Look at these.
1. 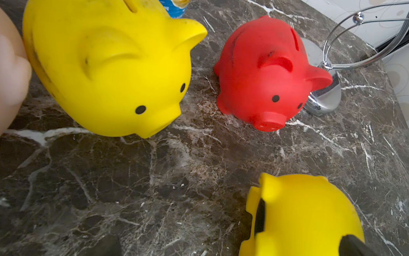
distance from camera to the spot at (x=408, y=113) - 0.617 m
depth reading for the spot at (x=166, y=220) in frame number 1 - 0.205 m
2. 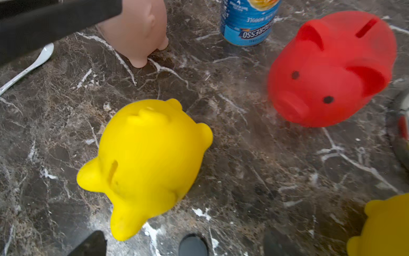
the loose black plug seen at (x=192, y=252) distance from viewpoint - 0.197 m
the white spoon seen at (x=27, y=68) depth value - 0.287 m
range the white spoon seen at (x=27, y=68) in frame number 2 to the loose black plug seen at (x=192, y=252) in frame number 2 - 0.393 m
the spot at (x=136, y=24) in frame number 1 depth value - 0.136 m
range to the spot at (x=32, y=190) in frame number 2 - 0.221 m
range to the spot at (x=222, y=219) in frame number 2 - 0.216 m
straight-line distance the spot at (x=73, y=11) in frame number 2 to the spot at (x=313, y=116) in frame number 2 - 0.214 m
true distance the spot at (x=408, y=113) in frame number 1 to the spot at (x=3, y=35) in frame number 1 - 0.890 m
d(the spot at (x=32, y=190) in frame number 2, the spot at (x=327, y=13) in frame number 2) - 0.530 m
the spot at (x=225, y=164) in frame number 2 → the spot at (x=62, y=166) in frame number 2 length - 0.234 m
